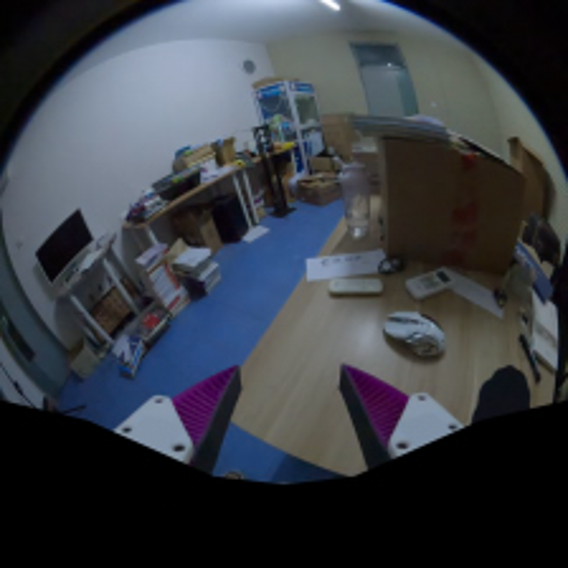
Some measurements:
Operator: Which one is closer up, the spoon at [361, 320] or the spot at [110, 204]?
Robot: There isn't a spoon in this view.
